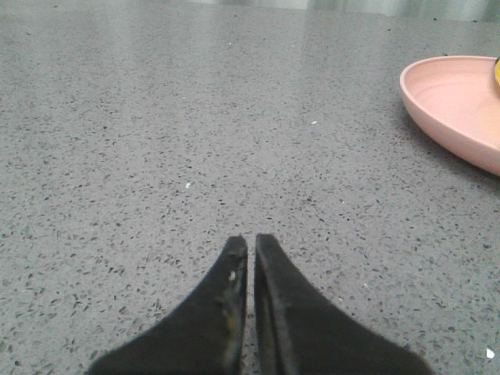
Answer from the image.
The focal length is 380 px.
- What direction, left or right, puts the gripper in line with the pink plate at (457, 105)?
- For the pink plate at (457, 105), it's right.
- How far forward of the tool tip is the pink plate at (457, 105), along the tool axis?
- 0.216 metres or so.
